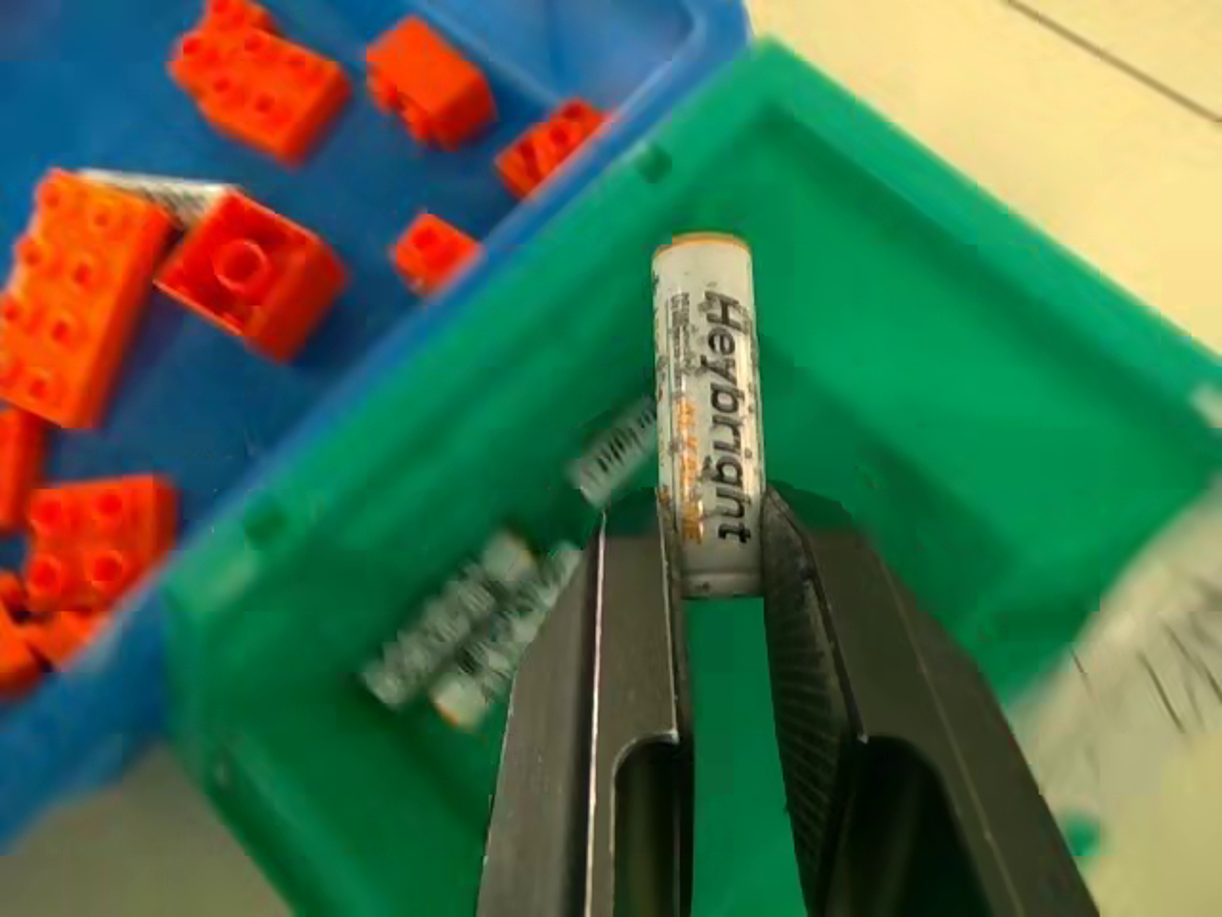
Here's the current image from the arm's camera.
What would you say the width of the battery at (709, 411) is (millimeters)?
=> 14 millimeters
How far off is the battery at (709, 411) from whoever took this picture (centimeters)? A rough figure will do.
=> 10 centimeters
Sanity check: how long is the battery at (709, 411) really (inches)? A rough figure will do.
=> 2 inches
